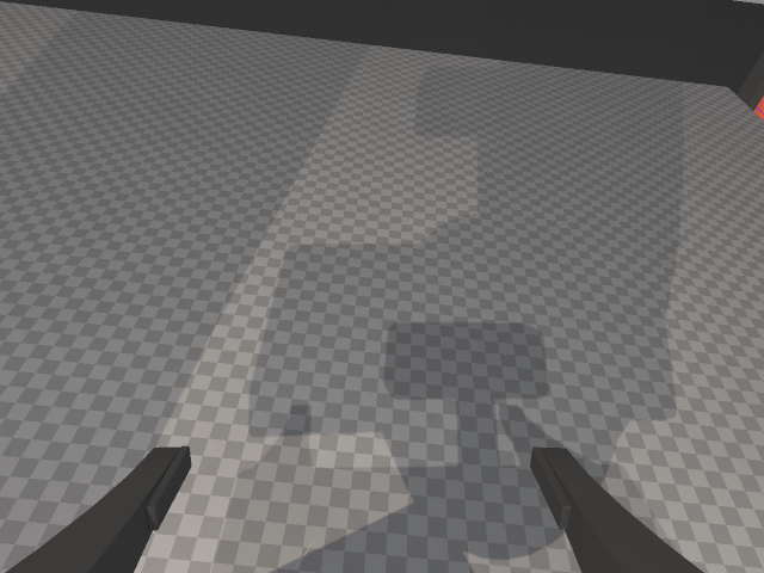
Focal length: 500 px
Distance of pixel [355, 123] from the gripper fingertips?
Approximately 40.9 cm

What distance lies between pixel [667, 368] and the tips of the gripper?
Approximately 24.8 cm

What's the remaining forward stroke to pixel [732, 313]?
Approximately 20.5 cm

